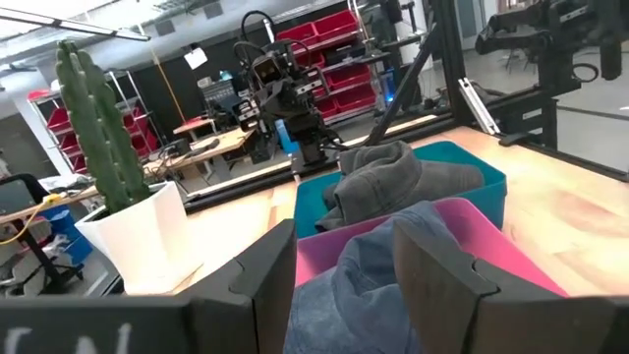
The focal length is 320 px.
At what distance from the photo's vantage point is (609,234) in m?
0.322

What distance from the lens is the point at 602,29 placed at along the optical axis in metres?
0.608

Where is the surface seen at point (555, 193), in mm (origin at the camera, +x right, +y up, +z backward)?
(313, -17, -413)

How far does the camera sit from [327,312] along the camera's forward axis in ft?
0.806

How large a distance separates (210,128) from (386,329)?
367.7 cm

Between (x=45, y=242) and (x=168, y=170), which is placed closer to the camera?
(x=168, y=170)

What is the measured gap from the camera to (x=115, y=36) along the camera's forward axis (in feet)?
14.217

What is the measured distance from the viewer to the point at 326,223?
15.53 inches

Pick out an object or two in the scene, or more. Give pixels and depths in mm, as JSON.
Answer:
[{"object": "denim hat", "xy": [364, 296], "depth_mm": 233}]

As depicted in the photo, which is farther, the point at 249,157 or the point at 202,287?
the point at 249,157

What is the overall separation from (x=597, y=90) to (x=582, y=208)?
10.717 feet

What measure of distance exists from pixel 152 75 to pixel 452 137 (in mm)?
4770

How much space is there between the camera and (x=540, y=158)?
1.682ft

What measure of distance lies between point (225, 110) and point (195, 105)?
4.022ft

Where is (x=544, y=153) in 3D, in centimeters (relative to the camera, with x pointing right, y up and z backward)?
(37.9, 4.4, -52.4)

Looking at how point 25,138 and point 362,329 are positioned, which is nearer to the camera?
point 362,329

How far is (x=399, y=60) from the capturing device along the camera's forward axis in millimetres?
3430

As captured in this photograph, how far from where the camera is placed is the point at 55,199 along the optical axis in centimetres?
217.1
